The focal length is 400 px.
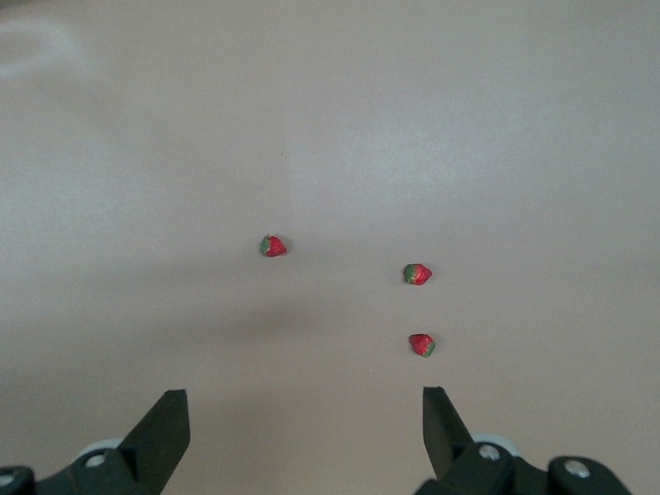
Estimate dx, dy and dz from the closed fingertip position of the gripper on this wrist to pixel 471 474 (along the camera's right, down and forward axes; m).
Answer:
(0.045, -0.005, -0.067)

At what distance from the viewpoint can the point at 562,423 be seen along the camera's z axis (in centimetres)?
63.2

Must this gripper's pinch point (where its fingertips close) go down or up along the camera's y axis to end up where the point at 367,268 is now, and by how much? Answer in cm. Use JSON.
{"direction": "up", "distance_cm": 3.0}

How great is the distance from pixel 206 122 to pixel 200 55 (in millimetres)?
95

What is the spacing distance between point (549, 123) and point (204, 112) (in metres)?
0.50

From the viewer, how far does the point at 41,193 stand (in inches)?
23.91

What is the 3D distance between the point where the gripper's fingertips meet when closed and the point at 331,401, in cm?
51.0

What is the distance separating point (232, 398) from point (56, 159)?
46.0cm

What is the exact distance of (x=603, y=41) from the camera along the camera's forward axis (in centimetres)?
55.2

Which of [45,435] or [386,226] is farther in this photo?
[45,435]

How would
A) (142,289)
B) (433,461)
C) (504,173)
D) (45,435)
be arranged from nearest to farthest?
1. (433,461)
2. (504,173)
3. (142,289)
4. (45,435)

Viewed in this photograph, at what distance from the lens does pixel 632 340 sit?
0.61 m

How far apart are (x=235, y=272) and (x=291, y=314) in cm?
10.7

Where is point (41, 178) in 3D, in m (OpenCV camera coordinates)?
(-0.445, -0.107, 0.604)

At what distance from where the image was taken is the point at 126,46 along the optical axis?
22.62 inches

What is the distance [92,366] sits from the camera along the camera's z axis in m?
0.65

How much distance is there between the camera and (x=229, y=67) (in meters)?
0.57

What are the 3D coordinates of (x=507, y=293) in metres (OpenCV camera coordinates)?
(0.267, 0.067, 0.605)

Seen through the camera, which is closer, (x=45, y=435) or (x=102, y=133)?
(x=102, y=133)

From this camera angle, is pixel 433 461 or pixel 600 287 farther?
pixel 600 287

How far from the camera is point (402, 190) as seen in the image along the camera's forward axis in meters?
0.59

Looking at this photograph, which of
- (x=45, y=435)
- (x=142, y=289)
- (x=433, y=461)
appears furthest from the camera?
(x=45, y=435)

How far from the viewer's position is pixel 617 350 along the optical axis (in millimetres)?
612

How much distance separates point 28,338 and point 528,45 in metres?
0.89

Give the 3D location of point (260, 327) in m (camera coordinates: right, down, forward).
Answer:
(-0.113, 0.123, 0.626)

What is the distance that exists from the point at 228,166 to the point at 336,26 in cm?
25.3

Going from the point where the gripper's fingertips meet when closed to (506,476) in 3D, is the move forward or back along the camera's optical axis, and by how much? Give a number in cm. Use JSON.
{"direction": "back", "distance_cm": 6.8}
